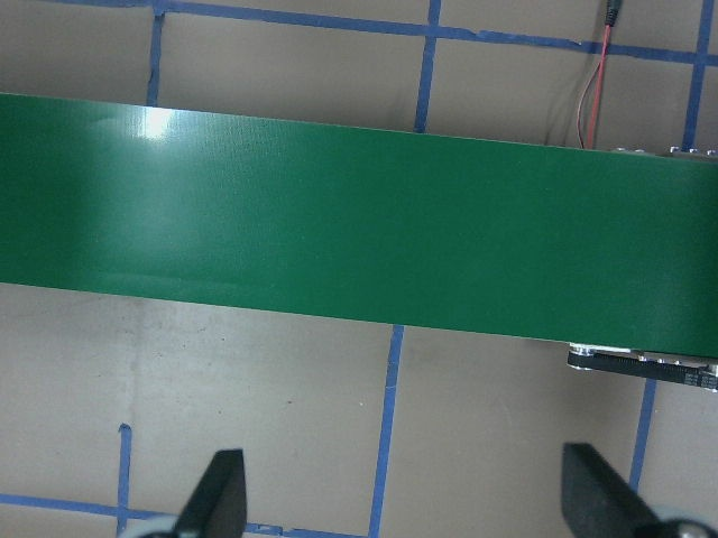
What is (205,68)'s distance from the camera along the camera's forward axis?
463 millimetres

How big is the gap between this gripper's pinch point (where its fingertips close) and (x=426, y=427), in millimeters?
347

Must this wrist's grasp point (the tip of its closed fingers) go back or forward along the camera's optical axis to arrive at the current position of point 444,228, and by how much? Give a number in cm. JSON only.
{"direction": "forward", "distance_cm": 24.0}

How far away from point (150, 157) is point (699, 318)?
44.2cm

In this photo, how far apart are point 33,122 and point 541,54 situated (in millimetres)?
421

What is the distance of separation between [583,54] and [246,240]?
0.33 metres

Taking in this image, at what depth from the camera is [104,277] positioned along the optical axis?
41.1 cm

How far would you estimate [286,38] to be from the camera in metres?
0.46

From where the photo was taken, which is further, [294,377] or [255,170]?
[294,377]

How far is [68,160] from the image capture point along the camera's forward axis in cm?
40.4

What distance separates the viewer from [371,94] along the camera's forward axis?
1.514ft

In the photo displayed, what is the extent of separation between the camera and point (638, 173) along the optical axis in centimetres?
39.1

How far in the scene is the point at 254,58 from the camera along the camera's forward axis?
46.1 cm

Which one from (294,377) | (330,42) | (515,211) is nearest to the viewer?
(515,211)

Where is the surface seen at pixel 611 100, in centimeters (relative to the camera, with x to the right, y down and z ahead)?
(22.0, -14.8, 45.7)

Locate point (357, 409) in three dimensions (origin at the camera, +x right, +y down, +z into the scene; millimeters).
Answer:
(-4, 132, 491)

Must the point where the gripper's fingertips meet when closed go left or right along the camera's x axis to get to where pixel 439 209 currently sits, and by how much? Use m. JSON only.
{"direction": "right", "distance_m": 0.048}

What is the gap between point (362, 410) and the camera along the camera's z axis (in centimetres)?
49.1

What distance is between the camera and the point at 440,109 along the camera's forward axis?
461mm

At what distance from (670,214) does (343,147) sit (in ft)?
0.83

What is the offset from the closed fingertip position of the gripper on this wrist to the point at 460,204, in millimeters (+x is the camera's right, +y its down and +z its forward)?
(64, -107, 238)

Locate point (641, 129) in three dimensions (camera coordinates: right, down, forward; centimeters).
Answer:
(24.6, -12.3, 45.8)

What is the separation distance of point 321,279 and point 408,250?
72 millimetres

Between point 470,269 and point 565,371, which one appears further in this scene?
point 565,371

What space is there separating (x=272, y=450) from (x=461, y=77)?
0.38 m

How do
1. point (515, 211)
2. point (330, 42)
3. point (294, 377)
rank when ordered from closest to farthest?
point (515, 211), point (330, 42), point (294, 377)

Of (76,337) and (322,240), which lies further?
(76,337)
